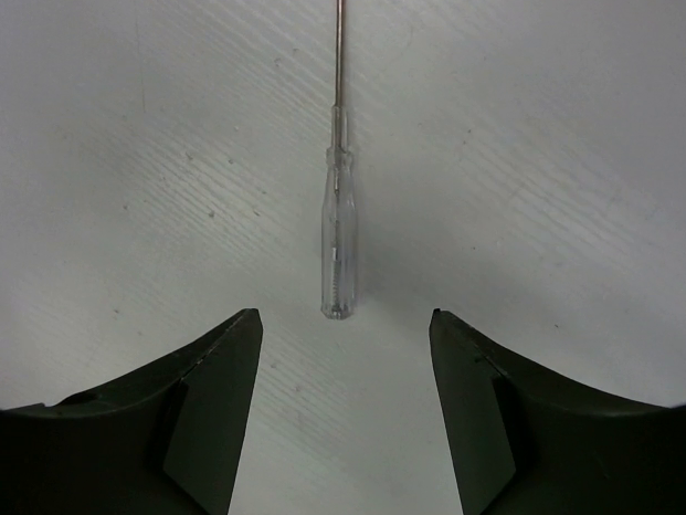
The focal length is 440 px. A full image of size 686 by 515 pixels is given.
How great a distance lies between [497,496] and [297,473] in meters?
0.173

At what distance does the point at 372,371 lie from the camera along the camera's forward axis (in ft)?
0.664

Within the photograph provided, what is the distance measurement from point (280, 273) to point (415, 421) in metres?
0.097

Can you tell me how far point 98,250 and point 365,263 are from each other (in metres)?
0.121

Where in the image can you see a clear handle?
(336, 239)

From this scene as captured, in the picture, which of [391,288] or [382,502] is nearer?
[391,288]

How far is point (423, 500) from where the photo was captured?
22.6cm

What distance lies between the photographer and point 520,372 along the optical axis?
3.44 inches

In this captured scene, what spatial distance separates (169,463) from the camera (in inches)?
2.91

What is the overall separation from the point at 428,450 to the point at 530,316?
0.085 metres

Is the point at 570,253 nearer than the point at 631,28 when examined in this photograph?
No

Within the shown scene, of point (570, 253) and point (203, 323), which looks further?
point (203, 323)

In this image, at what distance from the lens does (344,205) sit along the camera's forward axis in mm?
176

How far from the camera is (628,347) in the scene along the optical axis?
184 mm

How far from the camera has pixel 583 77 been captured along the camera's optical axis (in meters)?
0.151

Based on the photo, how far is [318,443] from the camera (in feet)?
0.725

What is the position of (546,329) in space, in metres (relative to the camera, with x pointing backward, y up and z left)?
(-0.185, -0.031, -0.087)

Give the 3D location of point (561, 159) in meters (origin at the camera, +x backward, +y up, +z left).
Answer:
(-0.161, 0.036, -0.081)
